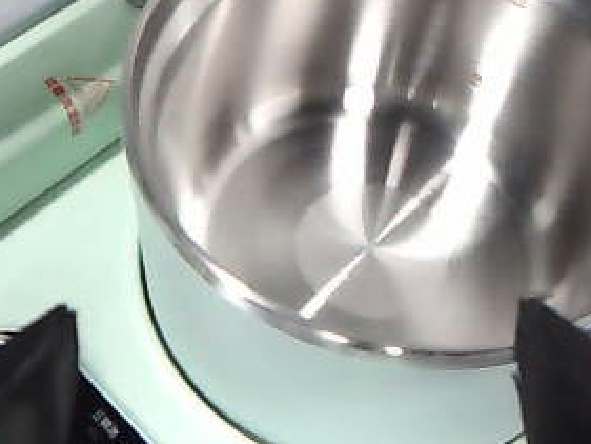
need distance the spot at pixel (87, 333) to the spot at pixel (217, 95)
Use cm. about 8 centimetres
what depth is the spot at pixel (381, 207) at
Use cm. about 32 centimetres
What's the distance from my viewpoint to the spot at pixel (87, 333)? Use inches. about 12 inches
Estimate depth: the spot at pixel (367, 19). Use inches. about 12 inches
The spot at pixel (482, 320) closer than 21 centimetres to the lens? nope
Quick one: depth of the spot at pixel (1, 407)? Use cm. about 10 centimetres
